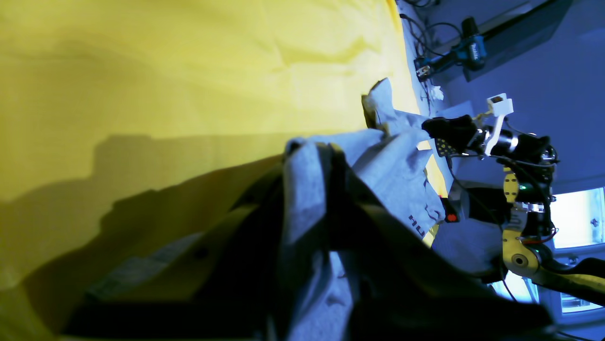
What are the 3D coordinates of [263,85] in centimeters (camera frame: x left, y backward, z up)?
(4.0, -23.7, 8.1)

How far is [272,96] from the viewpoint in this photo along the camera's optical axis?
245 millimetres

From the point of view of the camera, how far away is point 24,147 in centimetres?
11.3

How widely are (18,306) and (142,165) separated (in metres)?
0.080

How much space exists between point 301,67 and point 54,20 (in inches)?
8.11

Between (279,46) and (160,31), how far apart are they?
12.2 cm

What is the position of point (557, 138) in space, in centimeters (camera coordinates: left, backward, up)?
(-131.1, -132.3, 18.5)

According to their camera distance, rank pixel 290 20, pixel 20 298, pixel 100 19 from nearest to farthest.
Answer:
pixel 20 298, pixel 100 19, pixel 290 20

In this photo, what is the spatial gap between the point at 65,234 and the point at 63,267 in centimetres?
1.5

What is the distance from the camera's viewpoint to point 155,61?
166 mm

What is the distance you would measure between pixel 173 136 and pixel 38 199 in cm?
7.2

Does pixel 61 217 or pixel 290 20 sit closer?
pixel 61 217

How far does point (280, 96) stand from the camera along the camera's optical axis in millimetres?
253

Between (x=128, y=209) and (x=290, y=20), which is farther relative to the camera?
(x=290, y=20)

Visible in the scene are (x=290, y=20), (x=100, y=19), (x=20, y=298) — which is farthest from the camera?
(x=290, y=20)

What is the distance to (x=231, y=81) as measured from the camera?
210 millimetres

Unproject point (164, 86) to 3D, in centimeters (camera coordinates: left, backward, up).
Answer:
(9.3, -16.7, 5.7)

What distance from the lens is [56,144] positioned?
122 mm

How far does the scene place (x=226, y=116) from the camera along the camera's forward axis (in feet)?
0.658

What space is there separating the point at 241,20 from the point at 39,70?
15.6cm

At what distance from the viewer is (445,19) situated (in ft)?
4.018

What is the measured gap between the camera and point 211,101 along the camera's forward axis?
192mm
